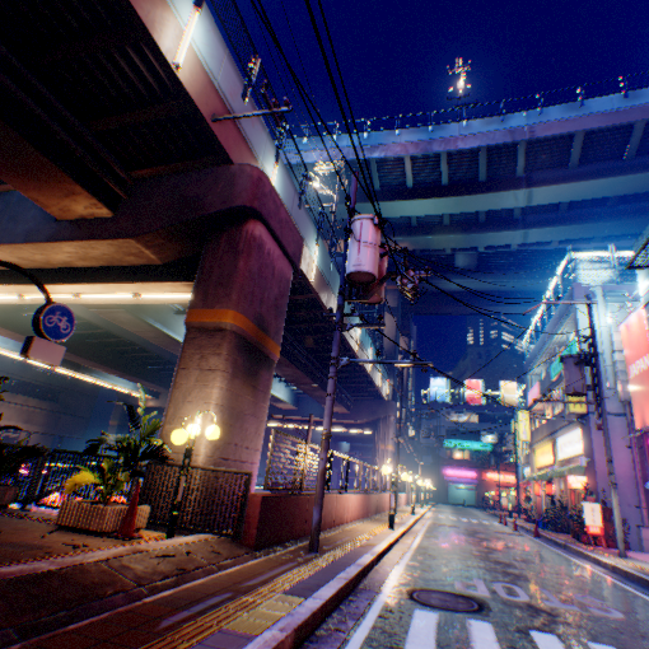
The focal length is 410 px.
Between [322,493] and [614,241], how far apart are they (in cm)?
4018

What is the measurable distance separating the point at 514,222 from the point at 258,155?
96.2ft

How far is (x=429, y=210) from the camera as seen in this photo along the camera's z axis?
33580mm

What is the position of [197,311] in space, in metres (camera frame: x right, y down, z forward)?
(-3.21, -0.35, 10.51)

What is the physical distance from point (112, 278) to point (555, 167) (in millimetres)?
30805

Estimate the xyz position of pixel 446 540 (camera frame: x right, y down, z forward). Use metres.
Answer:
(4.53, 7.99, 15.06)

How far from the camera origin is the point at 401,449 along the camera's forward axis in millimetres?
51459

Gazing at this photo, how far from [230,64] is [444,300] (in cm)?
4652

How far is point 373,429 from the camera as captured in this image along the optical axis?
133ft

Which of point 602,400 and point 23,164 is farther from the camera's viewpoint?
point 602,400

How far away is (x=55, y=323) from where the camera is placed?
5.92m

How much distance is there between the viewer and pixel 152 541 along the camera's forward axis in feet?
22.4

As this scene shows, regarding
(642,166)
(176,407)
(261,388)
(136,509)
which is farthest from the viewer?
(642,166)

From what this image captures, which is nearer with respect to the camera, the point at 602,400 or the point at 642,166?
the point at 602,400

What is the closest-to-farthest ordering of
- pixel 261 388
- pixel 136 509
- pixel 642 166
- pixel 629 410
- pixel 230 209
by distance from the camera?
pixel 136 509 < pixel 230 209 < pixel 261 388 < pixel 629 410 < pixel 642 166

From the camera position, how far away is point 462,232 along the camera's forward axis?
119 ft

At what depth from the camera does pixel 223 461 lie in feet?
32.0

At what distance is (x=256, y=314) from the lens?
1119 cm

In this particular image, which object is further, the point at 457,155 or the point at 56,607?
the point at 457,155

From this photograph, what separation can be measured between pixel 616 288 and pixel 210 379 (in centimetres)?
2222

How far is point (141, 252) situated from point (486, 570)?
12468 mm

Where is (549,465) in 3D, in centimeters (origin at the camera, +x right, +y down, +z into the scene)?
(1618, 1008, 2884)

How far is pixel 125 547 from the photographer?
19.3ft
